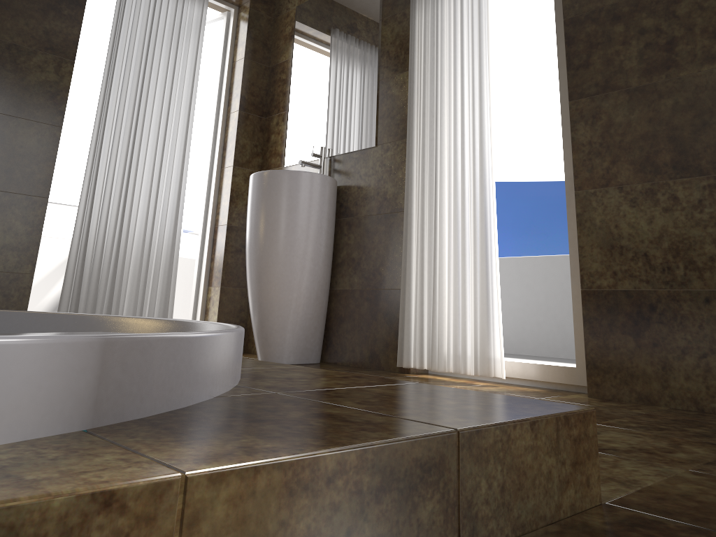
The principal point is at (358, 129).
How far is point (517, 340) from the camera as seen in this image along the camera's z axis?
507 centimetres

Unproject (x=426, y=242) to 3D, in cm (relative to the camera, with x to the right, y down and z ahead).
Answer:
(31, 50, 268)

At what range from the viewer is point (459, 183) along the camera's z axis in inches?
103

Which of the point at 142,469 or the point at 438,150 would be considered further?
the point at 438,150

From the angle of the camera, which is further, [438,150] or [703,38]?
[438,150]

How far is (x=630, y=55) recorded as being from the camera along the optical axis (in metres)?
2.24

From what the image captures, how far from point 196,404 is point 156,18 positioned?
9.88ft

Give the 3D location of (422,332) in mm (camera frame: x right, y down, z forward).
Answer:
(273, 857, 2551)

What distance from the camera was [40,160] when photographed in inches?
115

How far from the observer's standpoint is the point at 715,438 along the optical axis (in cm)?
139

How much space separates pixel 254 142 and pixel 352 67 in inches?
34.5

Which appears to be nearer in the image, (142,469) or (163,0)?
(142,469)

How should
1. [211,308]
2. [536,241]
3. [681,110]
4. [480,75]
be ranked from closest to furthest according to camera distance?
[681,110], [480,75], [211,308], [536,241]

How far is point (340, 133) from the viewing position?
10.9ft

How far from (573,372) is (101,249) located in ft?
7.25

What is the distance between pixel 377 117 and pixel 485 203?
87 centimetres

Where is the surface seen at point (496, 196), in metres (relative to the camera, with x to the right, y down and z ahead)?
(3.85, 1.87, 16.76)

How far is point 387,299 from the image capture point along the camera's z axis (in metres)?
2.81

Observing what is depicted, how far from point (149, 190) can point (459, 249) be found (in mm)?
1689

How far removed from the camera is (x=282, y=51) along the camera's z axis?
13.0ft

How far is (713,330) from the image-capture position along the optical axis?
6.04 feet

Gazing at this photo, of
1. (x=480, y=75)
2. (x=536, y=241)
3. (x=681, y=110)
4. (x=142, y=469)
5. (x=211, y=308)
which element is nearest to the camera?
(x=142, y=469)

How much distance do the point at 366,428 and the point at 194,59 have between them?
3157 mm
